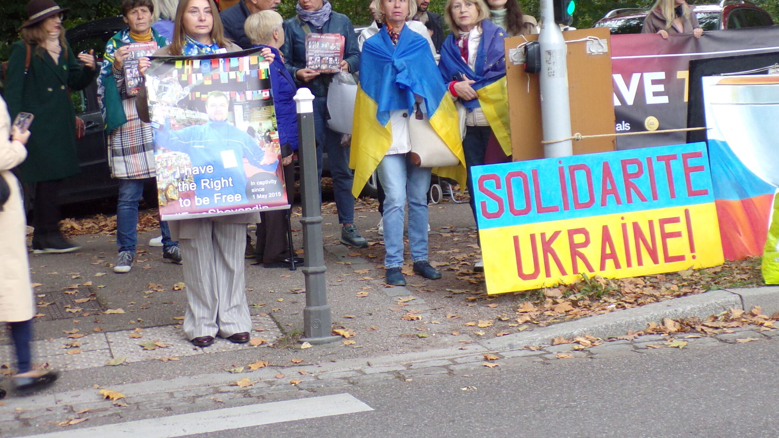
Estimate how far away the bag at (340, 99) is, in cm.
960.0
